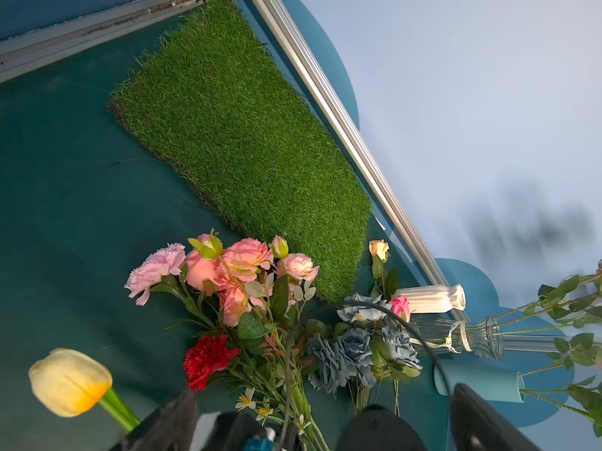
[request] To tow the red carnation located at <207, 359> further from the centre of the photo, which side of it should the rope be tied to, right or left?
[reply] left
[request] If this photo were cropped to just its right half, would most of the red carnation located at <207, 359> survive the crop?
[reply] no
